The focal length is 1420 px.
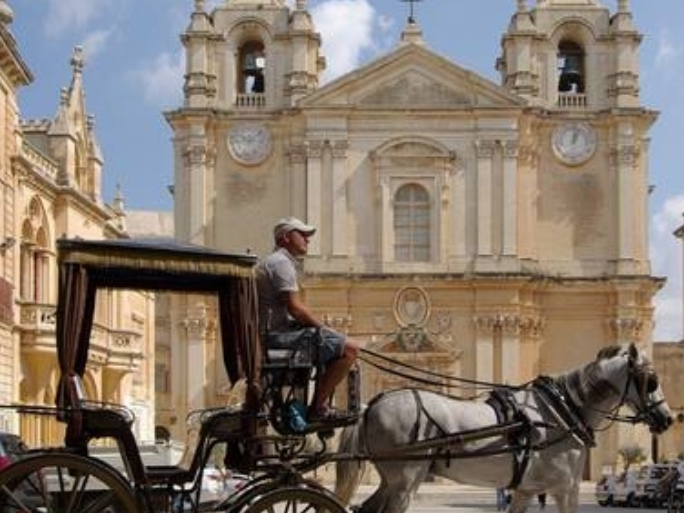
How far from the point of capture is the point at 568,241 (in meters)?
47.6

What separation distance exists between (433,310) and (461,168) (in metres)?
4.82

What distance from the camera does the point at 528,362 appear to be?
152 ft

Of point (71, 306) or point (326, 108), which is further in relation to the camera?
point (326, 108)

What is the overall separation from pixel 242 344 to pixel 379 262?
37546 millimetres

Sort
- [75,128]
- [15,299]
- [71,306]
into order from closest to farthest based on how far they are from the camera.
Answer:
[71,306], [15,299], [75,128]

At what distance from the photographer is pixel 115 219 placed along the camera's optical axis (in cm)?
4714

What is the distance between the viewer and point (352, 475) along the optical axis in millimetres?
10165

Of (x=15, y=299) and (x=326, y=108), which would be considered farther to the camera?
(x=326, y=108)

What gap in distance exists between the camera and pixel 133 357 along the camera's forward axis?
123ft

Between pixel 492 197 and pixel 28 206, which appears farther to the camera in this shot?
pixel 492 197

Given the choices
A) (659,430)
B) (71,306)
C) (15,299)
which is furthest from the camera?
(15,299)

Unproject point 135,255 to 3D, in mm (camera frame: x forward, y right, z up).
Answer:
(9165, -1333, 6)

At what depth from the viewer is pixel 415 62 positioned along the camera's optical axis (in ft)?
155

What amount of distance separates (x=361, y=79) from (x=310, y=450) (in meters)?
38.2

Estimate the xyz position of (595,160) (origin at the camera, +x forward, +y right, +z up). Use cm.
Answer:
(4765, 855, 322)

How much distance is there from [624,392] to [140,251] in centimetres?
398

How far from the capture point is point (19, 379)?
31.1m

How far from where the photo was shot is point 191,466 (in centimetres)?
934

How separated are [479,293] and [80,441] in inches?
1479

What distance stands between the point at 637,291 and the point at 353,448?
3777 cm

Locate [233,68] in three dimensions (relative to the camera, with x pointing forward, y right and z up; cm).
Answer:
(4785, -366, 637)

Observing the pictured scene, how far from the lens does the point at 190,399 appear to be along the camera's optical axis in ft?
150
